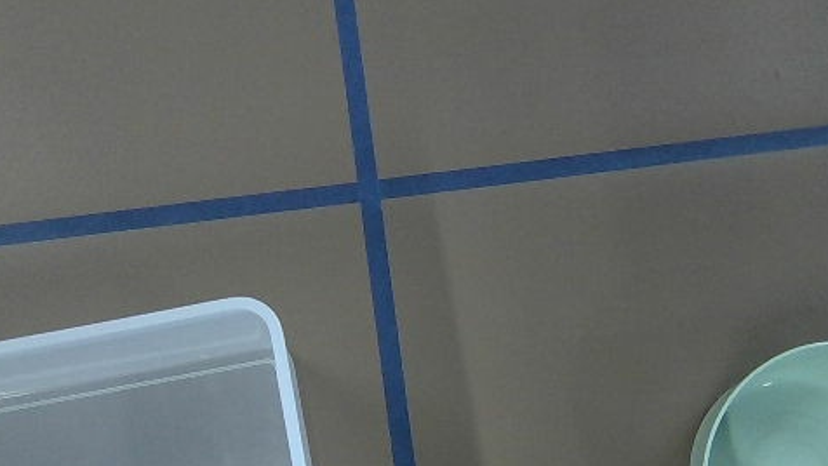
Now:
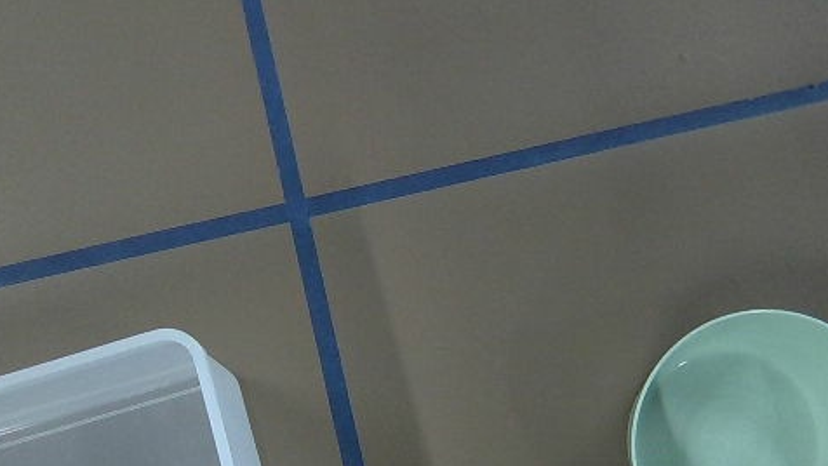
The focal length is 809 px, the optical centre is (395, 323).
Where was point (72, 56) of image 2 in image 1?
[153, 9]
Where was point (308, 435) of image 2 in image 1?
[360, 423]
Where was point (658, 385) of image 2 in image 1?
[730, 407]
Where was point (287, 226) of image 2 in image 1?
[357, 206]
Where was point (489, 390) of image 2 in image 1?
[550, 396]
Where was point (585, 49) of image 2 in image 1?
[682, 55]
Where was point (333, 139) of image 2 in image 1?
[413, 122]
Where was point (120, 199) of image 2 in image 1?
[189, 161]
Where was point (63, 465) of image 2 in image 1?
[104, 428]
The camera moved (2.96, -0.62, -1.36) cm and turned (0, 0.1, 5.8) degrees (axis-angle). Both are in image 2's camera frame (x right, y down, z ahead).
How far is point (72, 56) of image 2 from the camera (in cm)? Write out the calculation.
Match in image 1: (153, 9)
Lens distortion: small
Corrected for the turn = (153, 9) rotated by (0, -0.1, -5.8) degrees = (121, 35)
Parallax in x = 121 - 72 = 49 px
Pixels from centre = 121 - 395 = -274 px
Depth = (focal length * move right - pixels from centre * move ahead) / parallax = (809 * 2.96 - (-274) * (-1.36)) / 49 = (2394.64 - 372.64) / 49 = 2022 / 49 = 41.3 cm
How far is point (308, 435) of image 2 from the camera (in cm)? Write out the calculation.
Match in image 1: (360, 423)
Lens distortion: small
Corrected for the turn = (360, 423) rotated by (0, -0.1, -5.8) degrees = (369, 426)
Parallax in x = 369 - 308 = 61 px
Pixels from centre = 369 - 395 = -26 px
Depth = (focal length * move right - pixels from centre * move ahead) / parallax = (809 * 2.96 - (-26) * (-1.36)) / 61 = (2394.64 - 35.36) / 61 = 2359.28 / 61 = 38.7 cm
